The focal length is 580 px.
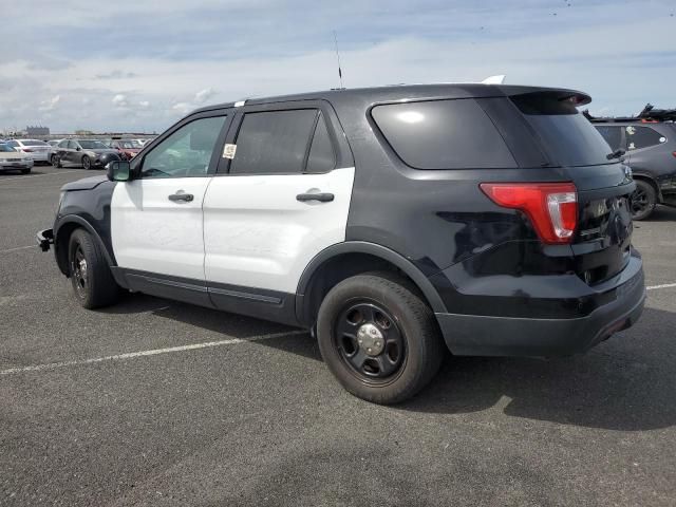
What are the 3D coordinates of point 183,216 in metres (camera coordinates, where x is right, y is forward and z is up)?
(-1.14, 4.31, 0.28)

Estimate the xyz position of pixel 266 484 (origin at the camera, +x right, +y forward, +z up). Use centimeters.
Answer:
(-33, 271, -107)

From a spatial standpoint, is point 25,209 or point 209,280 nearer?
point 209,280

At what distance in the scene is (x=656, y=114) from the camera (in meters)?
10.5

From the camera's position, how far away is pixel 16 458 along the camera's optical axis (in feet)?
9.66

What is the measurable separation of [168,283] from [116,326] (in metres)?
0.79

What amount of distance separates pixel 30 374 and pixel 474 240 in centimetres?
311

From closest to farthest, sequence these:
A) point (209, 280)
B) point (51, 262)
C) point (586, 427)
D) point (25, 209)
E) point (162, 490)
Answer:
point (162, 490) → point (586, 427) → point (209, 280) → point (51, 262) → point (25, 209)

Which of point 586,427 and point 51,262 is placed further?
point 51,262

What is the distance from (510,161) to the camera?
2965mm

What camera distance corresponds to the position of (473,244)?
297 cm

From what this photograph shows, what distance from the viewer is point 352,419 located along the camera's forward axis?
330 cm

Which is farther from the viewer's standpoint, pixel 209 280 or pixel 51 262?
pixel 51 262

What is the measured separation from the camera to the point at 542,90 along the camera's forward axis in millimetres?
3264

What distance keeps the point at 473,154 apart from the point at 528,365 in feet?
5.55

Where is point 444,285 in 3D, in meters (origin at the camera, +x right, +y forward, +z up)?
(0.56, 3.07, -0.17)

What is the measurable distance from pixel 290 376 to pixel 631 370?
2.26 meters

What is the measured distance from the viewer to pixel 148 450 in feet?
9.89

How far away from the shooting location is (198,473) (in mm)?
2801

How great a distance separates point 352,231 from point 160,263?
1897 millimetres

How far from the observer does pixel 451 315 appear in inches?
122

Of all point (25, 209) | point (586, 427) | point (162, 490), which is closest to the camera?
point (162, 490)

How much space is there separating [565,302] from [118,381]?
281 centimetres
